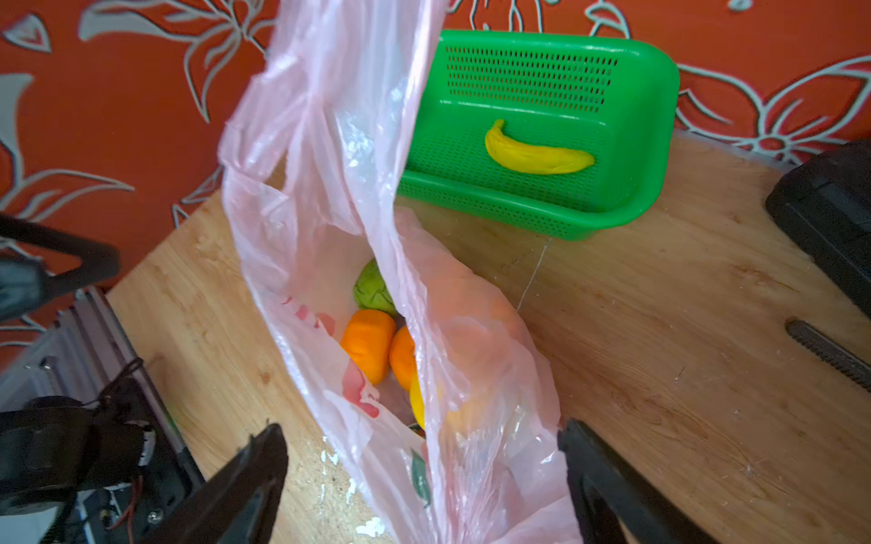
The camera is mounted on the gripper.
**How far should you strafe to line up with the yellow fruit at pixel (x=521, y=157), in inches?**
5.4 right

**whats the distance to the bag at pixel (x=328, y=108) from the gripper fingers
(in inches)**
5.4

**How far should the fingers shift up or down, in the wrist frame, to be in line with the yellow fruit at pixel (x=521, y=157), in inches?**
0.8 up

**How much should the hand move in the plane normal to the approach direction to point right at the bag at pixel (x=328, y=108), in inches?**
1.7 left, 3.3 up

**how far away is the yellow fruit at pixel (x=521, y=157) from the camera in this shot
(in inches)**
16.5

